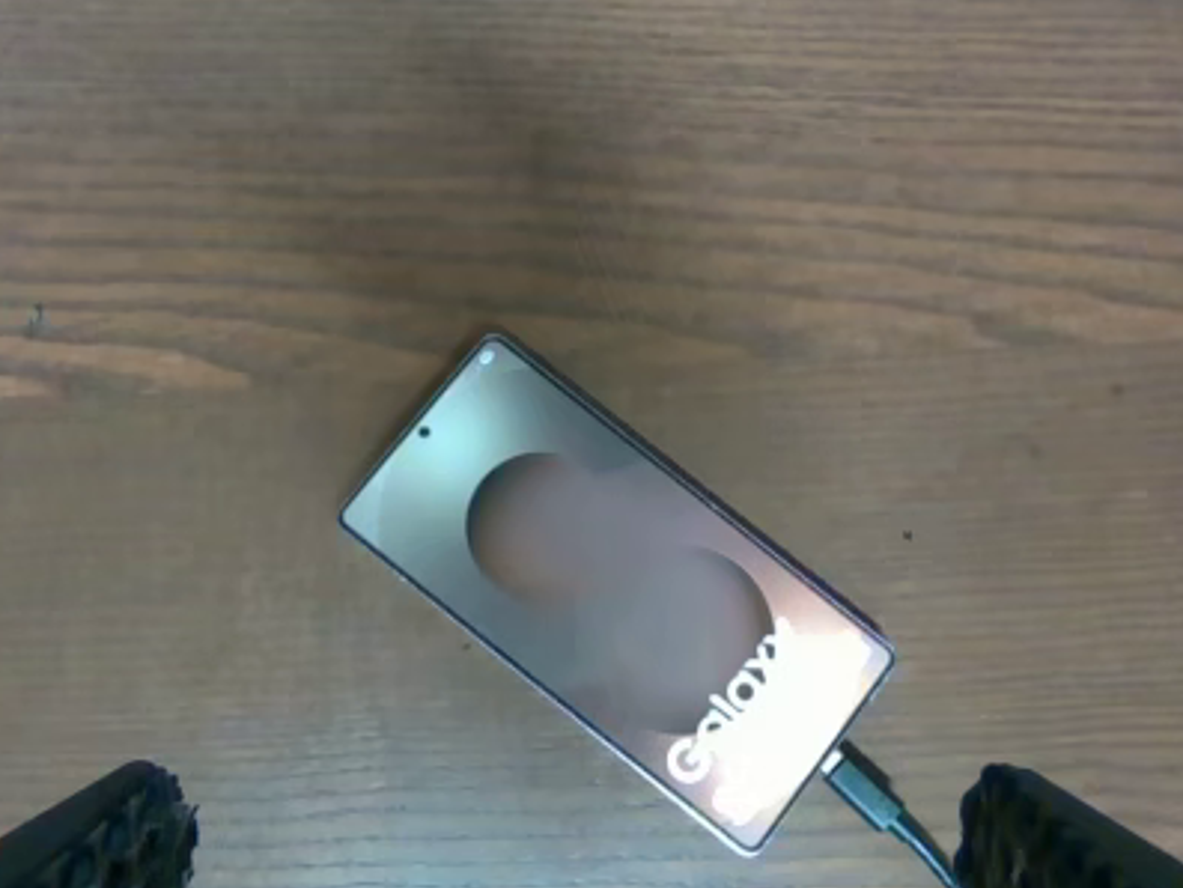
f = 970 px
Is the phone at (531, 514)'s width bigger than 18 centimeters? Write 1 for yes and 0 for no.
0
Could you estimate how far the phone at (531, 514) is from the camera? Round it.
I'd say 29 centimeters.
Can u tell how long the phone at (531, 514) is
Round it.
Probably 16 centimeters.
